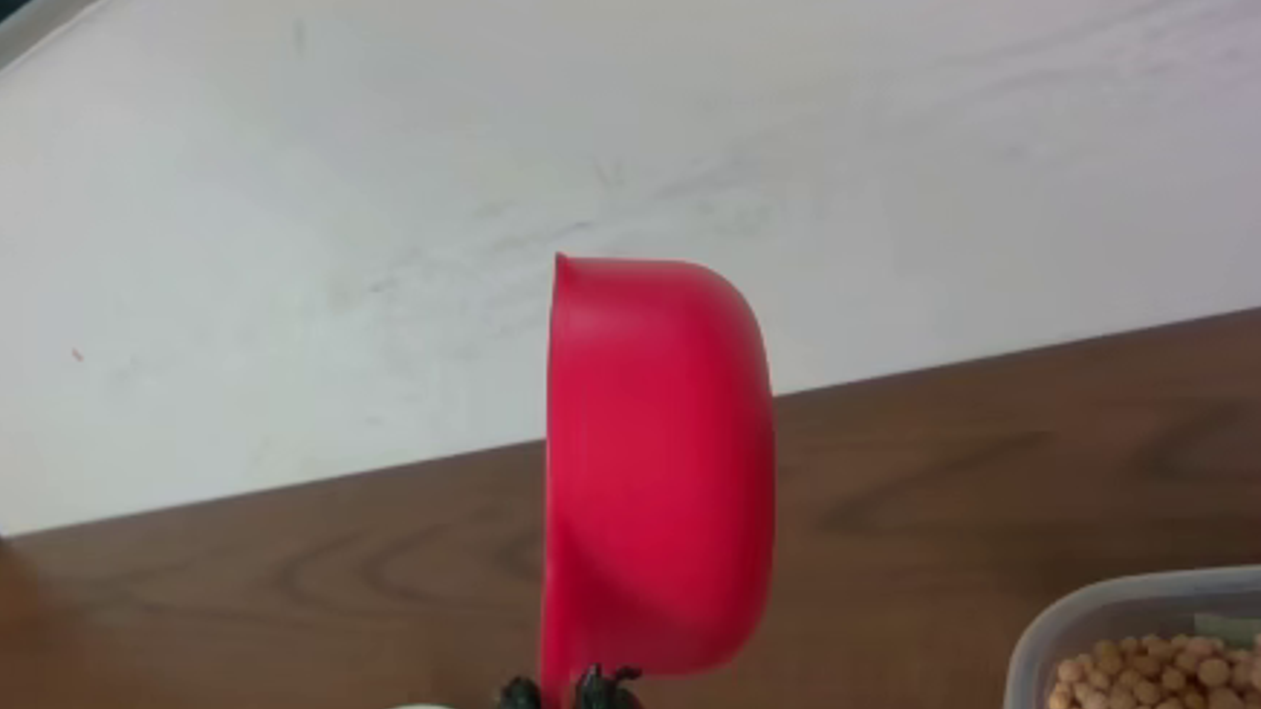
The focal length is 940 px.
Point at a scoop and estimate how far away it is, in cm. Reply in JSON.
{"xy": [657, 386], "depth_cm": 10.2}
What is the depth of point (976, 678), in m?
0.36
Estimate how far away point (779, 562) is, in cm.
45.8
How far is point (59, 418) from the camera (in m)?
0.82
